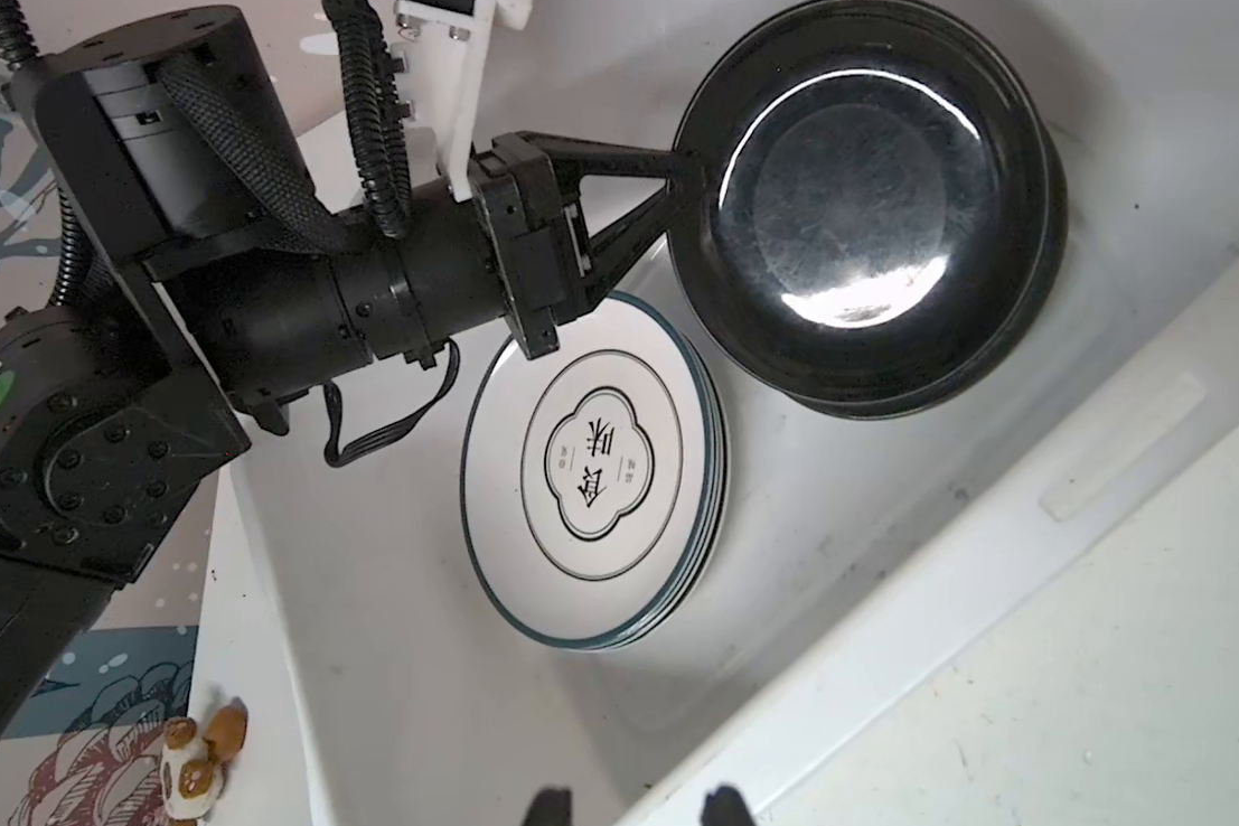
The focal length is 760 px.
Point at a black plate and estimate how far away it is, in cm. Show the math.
Pixel: (865, 243)
Opposite edges: (769, 22), (958, 391)
Apparent size = sqrt((958 - 769)^2 + (391 - 22)^2) = 415 px
Actual size: about 15.6 cm
Distance = focal length * actual size / apparent size = 760 * 15.6 / 415 = 28.6 cm
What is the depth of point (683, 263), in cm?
33.9
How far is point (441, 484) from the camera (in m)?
0.48
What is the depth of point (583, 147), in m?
0.30
